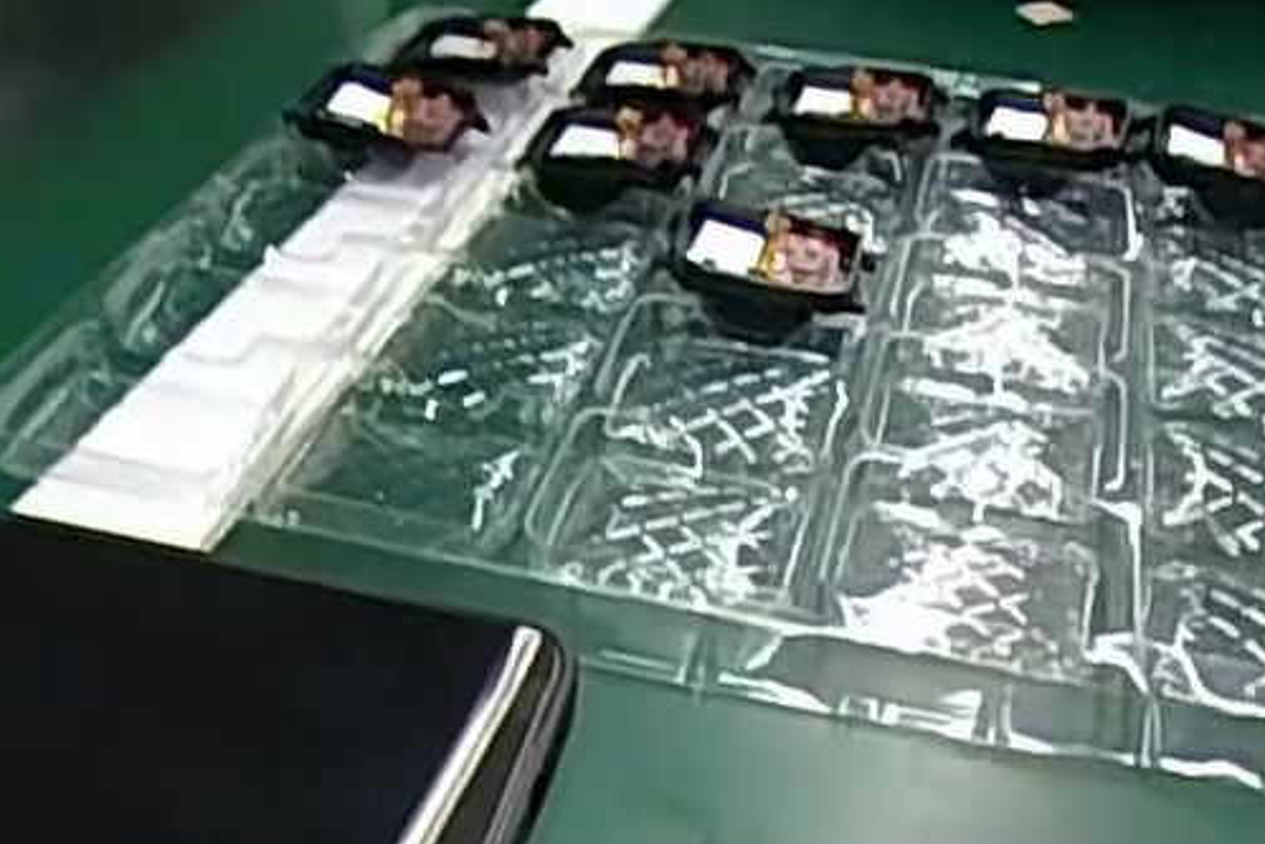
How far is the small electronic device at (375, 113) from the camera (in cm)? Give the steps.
Edge pixels: (287, 110), (489, 126)
Real size ≈ 5.5 cm
Apparent size = √((489 − 287)² + (126 − 110)²) = 203 px
Focal length ≈ 1730 px
Depth = focal length × real size / apparent size = 1730 × 5.5 / 203 = 46.9 cm
